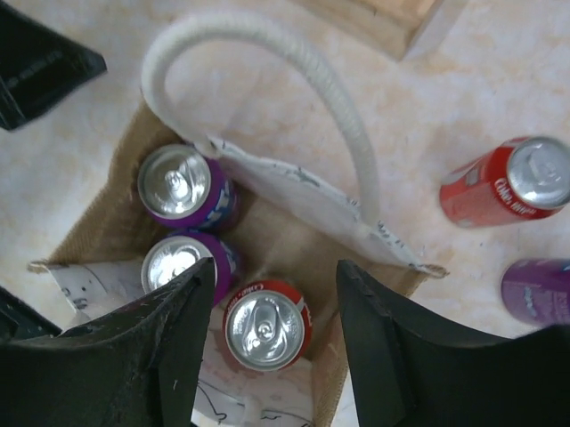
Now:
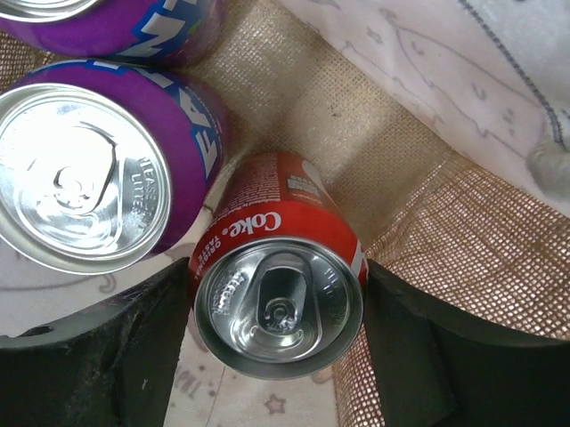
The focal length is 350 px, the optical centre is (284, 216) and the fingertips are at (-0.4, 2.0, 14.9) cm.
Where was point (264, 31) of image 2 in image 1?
[260, 213]
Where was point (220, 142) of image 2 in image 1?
[237, 262]
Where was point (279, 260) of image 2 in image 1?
[264, 303]
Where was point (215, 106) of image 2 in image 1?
[236, 249]
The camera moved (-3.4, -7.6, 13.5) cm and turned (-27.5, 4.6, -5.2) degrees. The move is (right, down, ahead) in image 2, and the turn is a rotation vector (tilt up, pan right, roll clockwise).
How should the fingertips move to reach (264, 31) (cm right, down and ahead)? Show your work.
Match in image 1: (260, 213)
Lens distortion: small
Without the rotation = (260, 213) rotated by (27.5, -4.6, 5.2) degrees = (235, 25)
Parallax in x = 235 - 264 = -29 px
Pixels from centre = 235 - 284 = -49 px
Depth = (focal length × move right - pixels from centre × move ahead) / parallax = (350 × (-3.4) - (-49) × 13.5) / (-29) = (-1190 - (-661.5)) / (-29) = -528.5 / (-29) = 18.2 cm
Right of the camera = (x - centre x) × depth / focal length = (264 - 284) × 18.2 / 350 = -1.0 cm
Down from the camera = (y - centre y) × depth / focal length = (31 - 216) × 18.2 / 350 = -9.6 cm
From the fingertips = (right, down, depth) - fingertips = (-1.0, -9.6, 18.2) - (-0.4, 2.0, 14.9) = (-0.6, -11.6, 3.3) cm
Between the fingers? no
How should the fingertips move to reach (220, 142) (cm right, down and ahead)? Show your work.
Match in image 1: (237, 262)
Lens distortion: small
Without the rotation = (237, 262) rotated by (27.5, -4.6, 5.2) degrees = (208, 82)
Parallax in y = 82 - 142 = -60 px
Pixels from centre = 82 - 216 = -134 px
Depth = (focal length × move down - pixels from centre × move ahead) / parallax = (350 × (-7.6) - (-134) × 13.5) / (-60) = (-2660 - (-1809)) / (-60) = -851 / (-60) = 14.2 cm
Right of the camera = (x - centre x) × depth / focal length = (220 - 284) × 14.2 / 350 = -2.6 cm
Down from the camera = (y - centre y) × depth / focal length = (142 - 216) × 14.2 / 350 = -3.0 cm
From the fingertips = (right, down, depth) - fingertips = (-2.6, -3.0, 14.2) - (-0.4, 2.0, 14.9) = (-2.2, -5.0, -0.7) cm
Between the fingers? no
